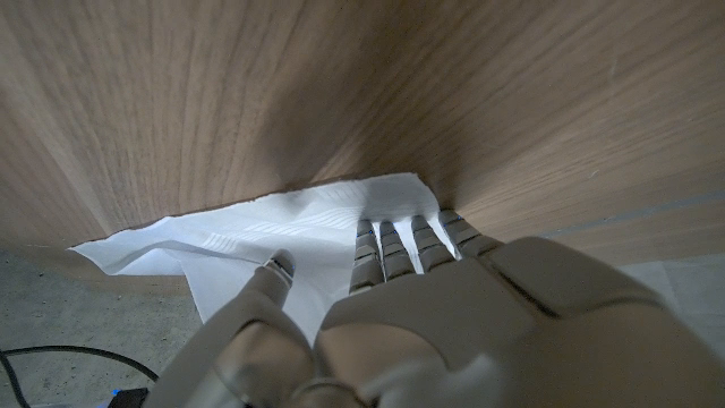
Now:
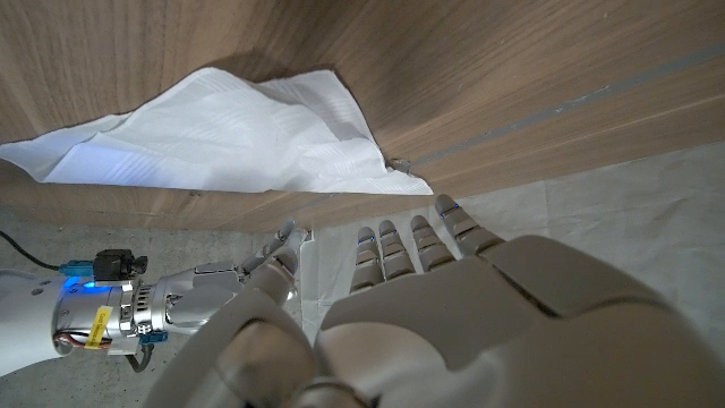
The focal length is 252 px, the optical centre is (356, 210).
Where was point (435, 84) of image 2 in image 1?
[558, 171]
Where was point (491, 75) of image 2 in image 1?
[645, 157]
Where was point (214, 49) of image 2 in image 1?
[289, 152]
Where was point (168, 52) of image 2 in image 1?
[236, 158]
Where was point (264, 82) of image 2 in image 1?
[339, 180]
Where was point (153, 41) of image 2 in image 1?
[222, 148]
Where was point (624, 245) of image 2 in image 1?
out of view
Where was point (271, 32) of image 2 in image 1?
[360, 130]
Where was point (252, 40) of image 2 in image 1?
[335, 140]
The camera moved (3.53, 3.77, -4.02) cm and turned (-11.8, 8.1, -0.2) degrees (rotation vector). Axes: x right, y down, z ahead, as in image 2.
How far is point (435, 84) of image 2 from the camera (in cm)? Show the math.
Match in image 1: (558, 171)
Lens distortion: small, but non-square pixels can throw off triangulation
Depth by eye ≈ 19.4 cm
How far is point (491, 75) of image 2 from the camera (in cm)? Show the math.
Match in image 1: (645, 157)
Lens distortion: small, but non-square pixels can throw off triangulation
Depth by eye ≈ 18.8 cm
